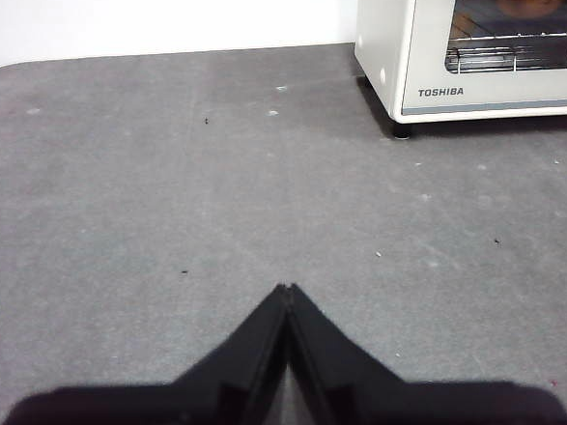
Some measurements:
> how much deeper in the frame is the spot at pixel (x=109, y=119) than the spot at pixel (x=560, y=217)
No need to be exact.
About 18 cm.
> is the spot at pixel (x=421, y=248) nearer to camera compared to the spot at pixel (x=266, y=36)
Yes.
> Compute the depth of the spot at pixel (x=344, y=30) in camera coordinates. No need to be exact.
About 72 cm.
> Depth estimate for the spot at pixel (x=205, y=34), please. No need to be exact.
About 70 cm.
